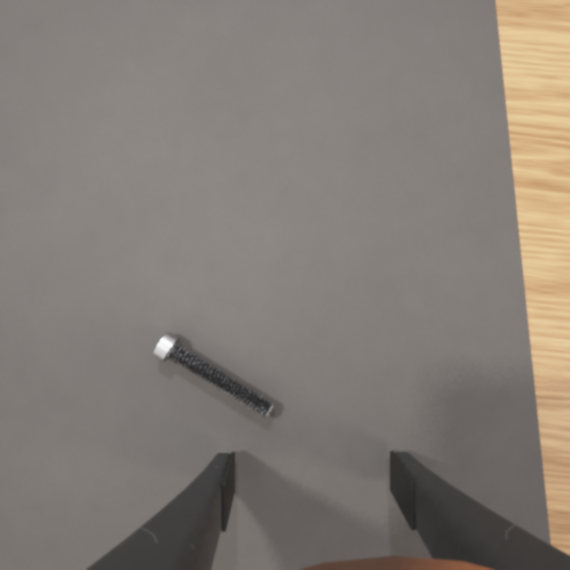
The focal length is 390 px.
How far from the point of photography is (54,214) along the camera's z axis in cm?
13.7

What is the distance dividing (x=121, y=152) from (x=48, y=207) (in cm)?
3.2

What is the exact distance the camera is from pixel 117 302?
0.446 ft

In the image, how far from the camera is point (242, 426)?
13.5cm

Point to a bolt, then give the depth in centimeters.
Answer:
(208, 372), 12.9 centimeters

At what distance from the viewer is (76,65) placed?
137mm

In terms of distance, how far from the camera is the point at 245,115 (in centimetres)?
13.6

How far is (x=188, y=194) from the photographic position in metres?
0.136

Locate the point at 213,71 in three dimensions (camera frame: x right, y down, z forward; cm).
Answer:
(-2.5, -7.4, 13.6)

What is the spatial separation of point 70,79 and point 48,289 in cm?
7.4

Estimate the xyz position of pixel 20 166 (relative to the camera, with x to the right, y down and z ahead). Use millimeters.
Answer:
(-93, -42, 137)

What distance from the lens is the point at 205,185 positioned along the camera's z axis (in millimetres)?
136

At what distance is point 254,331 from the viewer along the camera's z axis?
13.5 centimetres

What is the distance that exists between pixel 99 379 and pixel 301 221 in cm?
8.9

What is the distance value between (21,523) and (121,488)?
37 millimetres
